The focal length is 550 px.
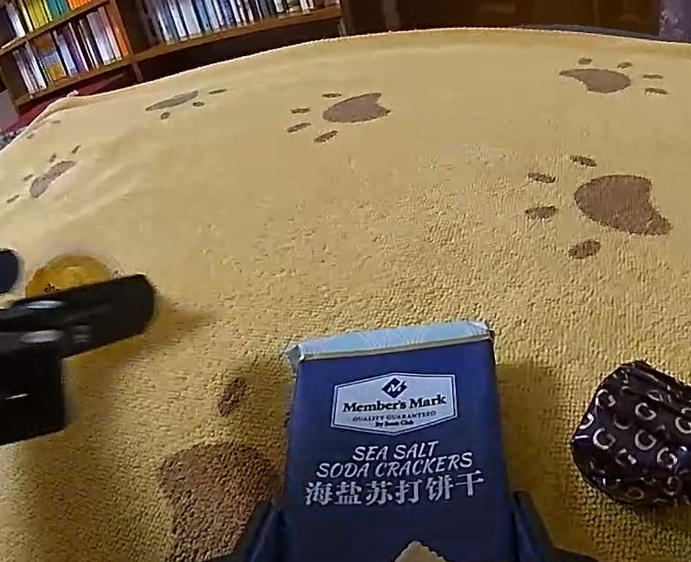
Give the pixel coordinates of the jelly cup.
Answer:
[67,276]

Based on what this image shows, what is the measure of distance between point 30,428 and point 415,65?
1.064 ft

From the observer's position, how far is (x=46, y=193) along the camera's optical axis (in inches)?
13.15

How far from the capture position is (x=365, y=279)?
0.629ft

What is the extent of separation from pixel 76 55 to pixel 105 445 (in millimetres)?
2196

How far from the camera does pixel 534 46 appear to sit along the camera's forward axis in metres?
0.35

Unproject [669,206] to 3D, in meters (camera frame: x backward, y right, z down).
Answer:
(-0.189, 0.125, -0.034)

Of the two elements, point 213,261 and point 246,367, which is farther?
point 213,261

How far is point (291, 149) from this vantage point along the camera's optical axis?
288 millimetres

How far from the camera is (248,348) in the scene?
18.0cm

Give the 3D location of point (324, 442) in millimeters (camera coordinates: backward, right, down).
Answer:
(-125, -5, 37)

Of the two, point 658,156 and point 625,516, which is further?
point 658,156

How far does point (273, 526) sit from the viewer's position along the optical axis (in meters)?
0.11

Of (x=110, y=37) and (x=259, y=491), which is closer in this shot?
(x=259, y=491)

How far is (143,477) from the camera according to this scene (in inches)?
5.86

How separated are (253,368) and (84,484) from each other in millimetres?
68

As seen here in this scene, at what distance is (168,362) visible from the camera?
184mm

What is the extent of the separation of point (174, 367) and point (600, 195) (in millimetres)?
174
